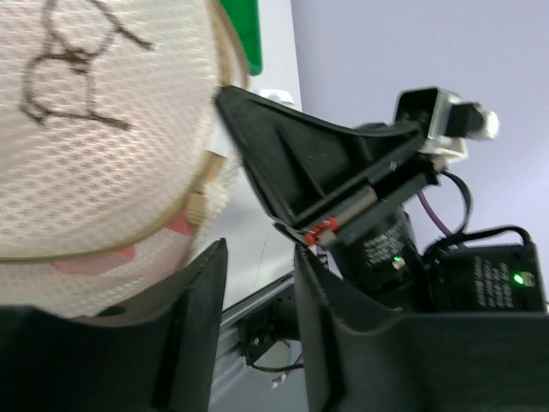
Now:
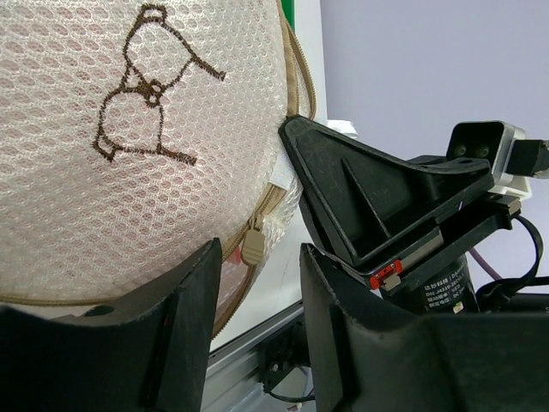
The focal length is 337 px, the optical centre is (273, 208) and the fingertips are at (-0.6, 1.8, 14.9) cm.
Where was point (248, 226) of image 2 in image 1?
[190, 190]
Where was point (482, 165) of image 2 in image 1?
[413, 127]
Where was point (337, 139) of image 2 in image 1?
[271, 107]
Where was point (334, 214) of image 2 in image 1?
[271, 178]
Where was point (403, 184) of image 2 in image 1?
[340, 148]
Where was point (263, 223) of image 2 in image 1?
[206, 188]
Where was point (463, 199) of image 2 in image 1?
[395, 159]
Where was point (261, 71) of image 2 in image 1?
[190, 43]
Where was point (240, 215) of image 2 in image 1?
[181, 179]
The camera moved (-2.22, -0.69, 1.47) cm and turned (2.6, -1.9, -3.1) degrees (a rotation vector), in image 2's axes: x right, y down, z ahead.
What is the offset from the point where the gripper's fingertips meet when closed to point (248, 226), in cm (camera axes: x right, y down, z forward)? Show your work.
Same point in image 1: (190, 190)
Lens distortion: small
Corrected for the turn = (190, 190) rotated by (-2.6, 1.9, 3.1) degrees = (203, 201)
Shift in x = 203 - 248 = -45 px
Pixels from centre = 203 - 273 = -70 px
Depth = (focal length × move right - pixels from centre × move ahead) / shift = (337 × (-2.22) - (-70) × 1.47) / (-45) = (-748.14 - (-102.9)) / (-45) = -645.24 / (-45) = 14.3 cm
Right of the camera = (x - centre x) × depth / focal length = (248 - 273) × 14.3 / 337 = -1.1 cm
Down from the camera = (y - centre y) × depth / focal length = (226 - 208) × 14.3 / 337 = 0.8 cm
Offset = (right, down, depth) - fingertips = (-1.1, 0.8, 14.3) - (-0.6, 1.8, 14.9) = (-0.5, -1.0, -0.6) cm
Would the fingertips close on that exact spot? maybe
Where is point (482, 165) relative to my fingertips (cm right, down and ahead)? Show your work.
Same point in image 1: (413, 127)
Lens distortion: small
Corrected for the turn = (413, 127) rotated by (-2.6, 1.9, 3.1) degrees = (429, 150)
Shift in x = 429 - 482 = -53 px
Pixels from centre = 429 - 273 = 156 px
Depth = (focal length × move right - pixels from centre × move ahead) / shift = (337 × (-2.22) - 156 × 1.47) / (-53) = (-748.14 - 229.32) / (-53) = -977.46 / (-53) = 18.4 cm
Right of the camera ≈ 11.6 cm
Down from the camera ≈ -2.4 cm
Offset = (right, down, depth) - fingertips = (11.6, -2.4, 18.4) - (-0.6, 1.8, 14.9) = (12.2, -4.2, 3.5) cm
Would the fingertips close on that exact spot? no
